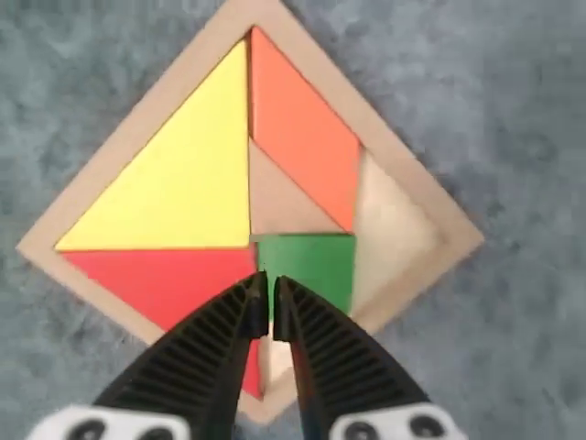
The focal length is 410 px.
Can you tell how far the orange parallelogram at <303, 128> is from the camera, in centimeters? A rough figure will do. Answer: Around 15 cm.
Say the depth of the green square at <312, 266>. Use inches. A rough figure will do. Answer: About 6 in from the camera.
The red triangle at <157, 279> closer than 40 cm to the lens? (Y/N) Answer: Y
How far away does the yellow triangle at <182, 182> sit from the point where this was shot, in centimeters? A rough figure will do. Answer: Around 15 cm.
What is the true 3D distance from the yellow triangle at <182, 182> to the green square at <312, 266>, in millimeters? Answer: 59 mm
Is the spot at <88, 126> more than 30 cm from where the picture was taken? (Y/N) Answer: N
